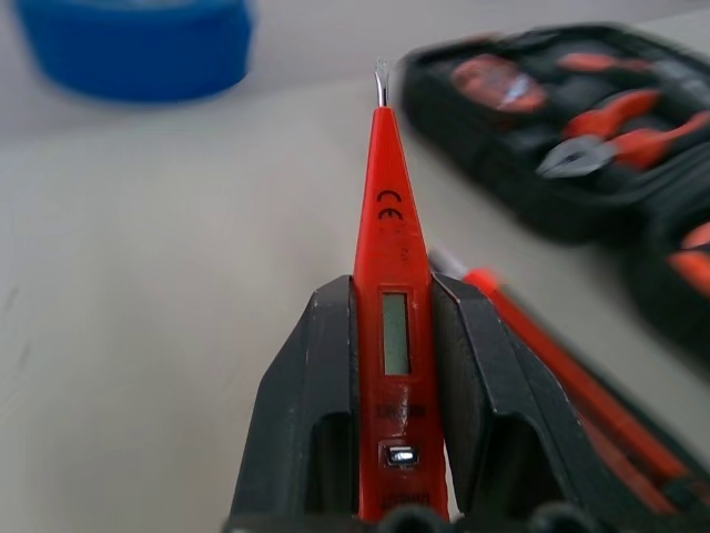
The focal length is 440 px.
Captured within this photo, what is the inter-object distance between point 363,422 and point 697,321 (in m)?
0.14

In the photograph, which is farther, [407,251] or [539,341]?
[539,341]

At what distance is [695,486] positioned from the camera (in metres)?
0.11

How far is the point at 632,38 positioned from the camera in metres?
0.33

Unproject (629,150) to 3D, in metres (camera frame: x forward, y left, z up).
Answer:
(0.204, -0.130, 0.055)

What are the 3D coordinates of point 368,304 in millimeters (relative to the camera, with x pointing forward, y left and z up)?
(86, -3, -7)

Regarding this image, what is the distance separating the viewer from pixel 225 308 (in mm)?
150

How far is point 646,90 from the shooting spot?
0.27 m

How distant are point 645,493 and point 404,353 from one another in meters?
0.09

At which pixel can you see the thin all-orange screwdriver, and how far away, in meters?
(386, 261), 0.090 meters

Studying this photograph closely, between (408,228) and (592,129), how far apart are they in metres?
0.17

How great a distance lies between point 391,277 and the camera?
88mm

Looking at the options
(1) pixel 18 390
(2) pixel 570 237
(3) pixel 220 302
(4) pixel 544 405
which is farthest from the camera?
(2) pixel 570 237

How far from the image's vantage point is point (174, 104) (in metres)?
0.23

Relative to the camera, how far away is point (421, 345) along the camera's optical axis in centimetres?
8.2

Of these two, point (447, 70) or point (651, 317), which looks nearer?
point (651, 317)

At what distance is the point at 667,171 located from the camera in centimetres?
19.5

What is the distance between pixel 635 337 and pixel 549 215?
2.23 inches
